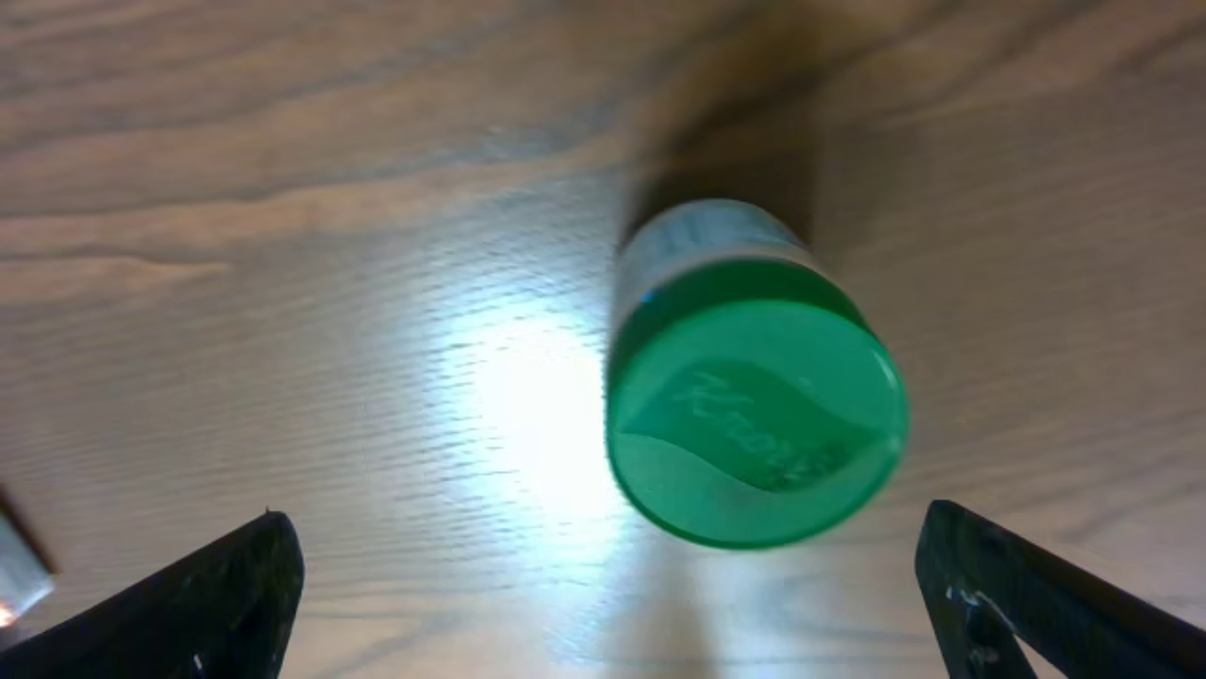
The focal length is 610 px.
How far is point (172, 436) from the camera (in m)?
0.246
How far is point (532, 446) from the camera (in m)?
0.239
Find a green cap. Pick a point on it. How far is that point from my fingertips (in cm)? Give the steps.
Where the fingertips would meet: pixel (596, 561), depth ≈ 9.5 cm
Green cap: pixel (760, 402), depth ≈ 12.9 cm
Ahead = object depth − fingertip depth = 12.9 − 9.5 = 3.4 cm
Right of the fingertips ≈ 3.4 cm
Down from the fingertips ≈ -2.1 cm
Distance = √(ahead² + right² + down²) = √(3.4² + 3.4² + (-2.1)²) = 5.2 cm
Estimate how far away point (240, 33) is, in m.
0.179
